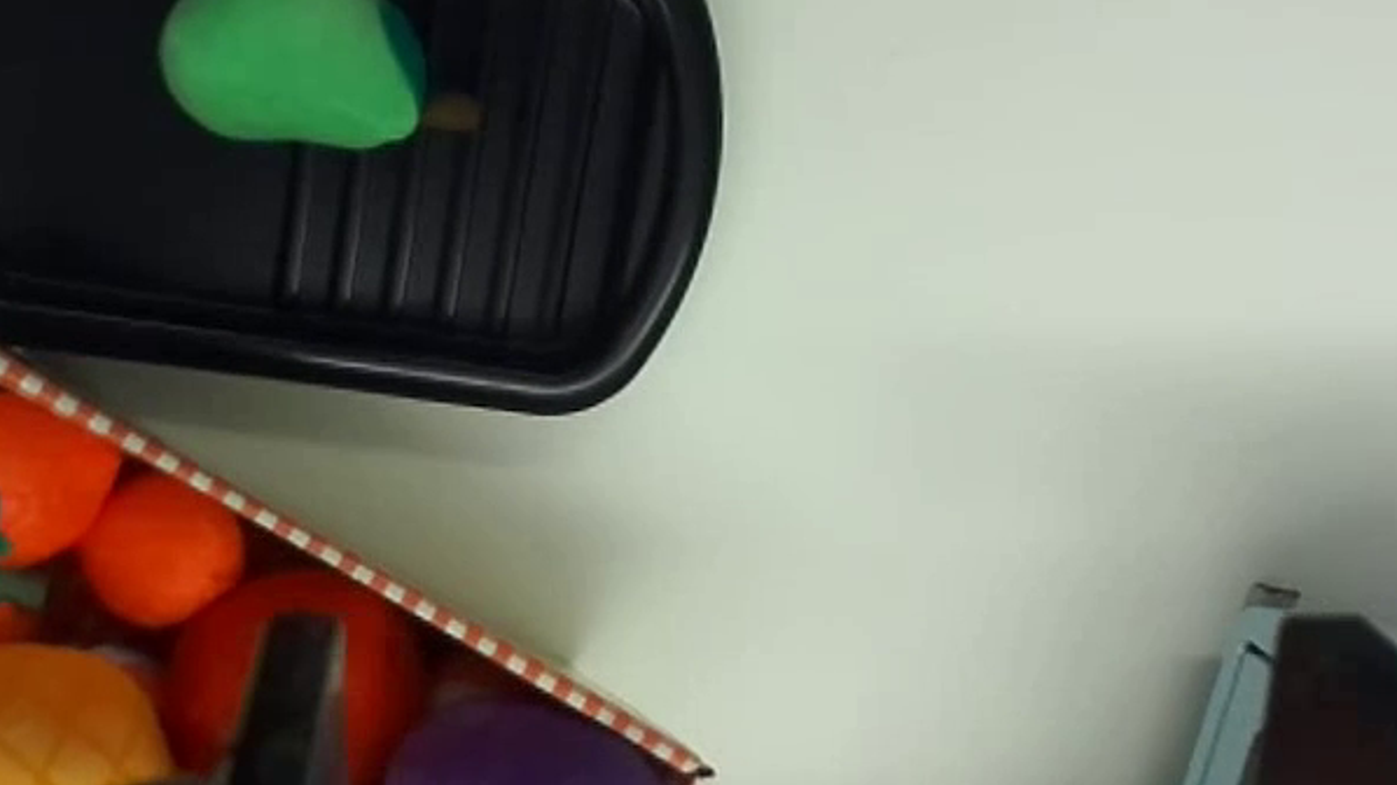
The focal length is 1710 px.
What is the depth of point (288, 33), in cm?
49.3
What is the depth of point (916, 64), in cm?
56.2
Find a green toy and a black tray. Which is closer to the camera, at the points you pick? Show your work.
Green toy: pixel (288, 47), depth ≈ 49.4 cm
Black tray: pixel (454, 265), depth ≈ 55.7 cm
Comparison: 49.4 < 55.7
Answer: green toy
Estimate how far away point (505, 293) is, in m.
0.56
